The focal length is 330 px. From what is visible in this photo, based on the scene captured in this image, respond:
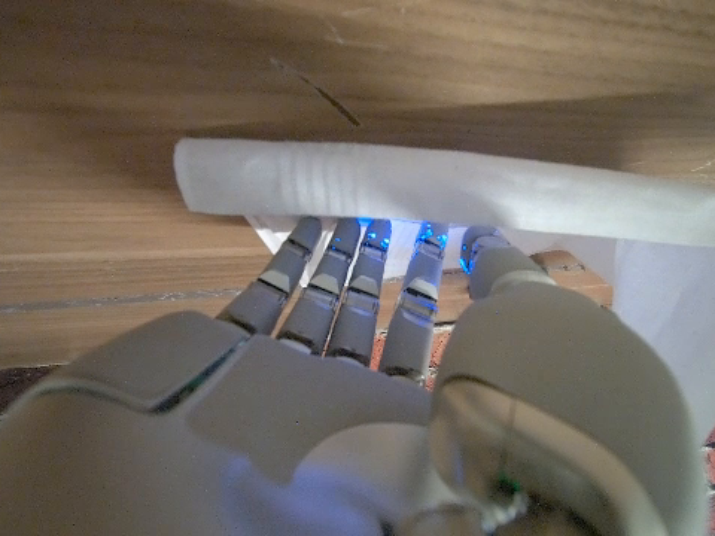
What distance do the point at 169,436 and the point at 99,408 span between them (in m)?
0.01

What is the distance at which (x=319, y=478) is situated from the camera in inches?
2.10

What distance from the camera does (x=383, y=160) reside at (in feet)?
0.37

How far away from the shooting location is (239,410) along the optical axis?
6.1 centimetres

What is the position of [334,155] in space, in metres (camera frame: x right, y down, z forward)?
(-0.007, -0.035, 0.113)

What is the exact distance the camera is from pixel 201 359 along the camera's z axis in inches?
2.66

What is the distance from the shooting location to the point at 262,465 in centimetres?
5.5

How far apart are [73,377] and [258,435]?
3.2 cm

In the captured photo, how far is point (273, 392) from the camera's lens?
0.210 ft

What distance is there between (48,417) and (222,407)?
0.98 inches

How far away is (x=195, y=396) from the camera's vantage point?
62 millimetres

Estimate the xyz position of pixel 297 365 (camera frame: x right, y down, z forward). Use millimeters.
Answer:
(-12, 19, 70)

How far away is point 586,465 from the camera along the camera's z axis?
3.9cm

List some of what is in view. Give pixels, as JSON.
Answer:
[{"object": "handkerchief", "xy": [492, 194]}]
